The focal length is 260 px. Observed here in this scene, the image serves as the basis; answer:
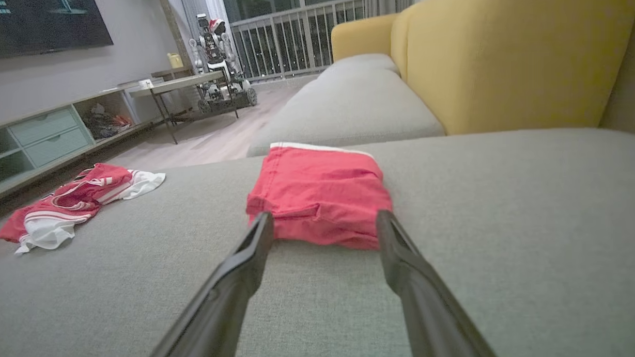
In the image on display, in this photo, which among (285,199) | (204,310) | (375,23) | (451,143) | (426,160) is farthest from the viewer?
(375,23)

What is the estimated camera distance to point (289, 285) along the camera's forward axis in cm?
22.7

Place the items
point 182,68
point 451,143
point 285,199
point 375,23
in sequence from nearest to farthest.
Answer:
point 285,199 → point 451,143 → point 375,23 → point 182,68

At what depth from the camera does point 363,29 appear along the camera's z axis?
266.6 centimetres

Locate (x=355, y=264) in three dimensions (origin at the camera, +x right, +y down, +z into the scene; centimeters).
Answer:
(3.5, 8.0, 23.2)

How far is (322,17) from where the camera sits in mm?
3720

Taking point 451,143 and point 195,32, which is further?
point 195,32

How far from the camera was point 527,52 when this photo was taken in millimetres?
505

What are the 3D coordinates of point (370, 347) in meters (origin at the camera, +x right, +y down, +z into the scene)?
(0.038, 0.122, 0.174)

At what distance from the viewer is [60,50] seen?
209.7 cm

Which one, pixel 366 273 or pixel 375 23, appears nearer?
pixel 366 273

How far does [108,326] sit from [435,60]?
954 mm

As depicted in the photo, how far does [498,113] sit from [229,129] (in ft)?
7.296

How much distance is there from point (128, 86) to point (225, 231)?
9.014ft

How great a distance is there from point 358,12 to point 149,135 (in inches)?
120.95

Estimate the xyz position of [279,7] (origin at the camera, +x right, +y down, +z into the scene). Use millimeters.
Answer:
(-546, -2483, 3839)

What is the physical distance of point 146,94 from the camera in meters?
2.079

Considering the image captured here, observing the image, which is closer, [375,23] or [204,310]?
[204,310]

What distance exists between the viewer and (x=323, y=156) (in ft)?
1.088

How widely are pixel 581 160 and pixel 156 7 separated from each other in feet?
14.080

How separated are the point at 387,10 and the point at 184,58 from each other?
2632 millimetres

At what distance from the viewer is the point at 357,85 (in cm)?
111.8

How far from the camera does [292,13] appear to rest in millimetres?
3780
